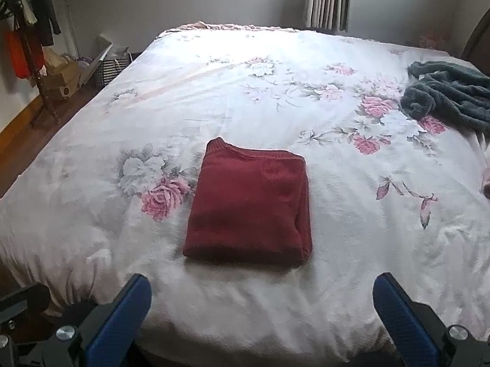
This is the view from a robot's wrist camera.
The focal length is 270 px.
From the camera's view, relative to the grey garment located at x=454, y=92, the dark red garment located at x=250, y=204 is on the left.
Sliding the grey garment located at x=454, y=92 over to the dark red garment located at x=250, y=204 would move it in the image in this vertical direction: down.
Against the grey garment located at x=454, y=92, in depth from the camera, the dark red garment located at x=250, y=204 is closer.
